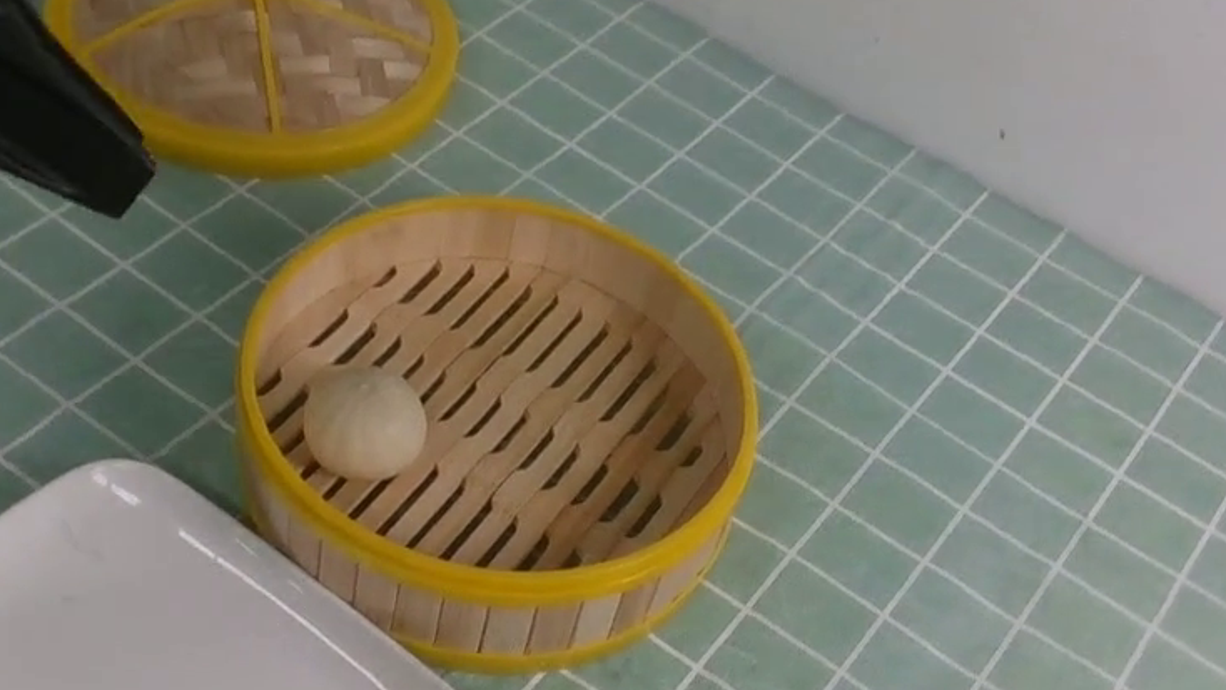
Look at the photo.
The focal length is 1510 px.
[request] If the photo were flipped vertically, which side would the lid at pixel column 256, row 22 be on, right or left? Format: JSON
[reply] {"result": "left"}
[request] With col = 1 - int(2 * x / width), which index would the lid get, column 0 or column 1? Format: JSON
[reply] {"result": "column 1"}
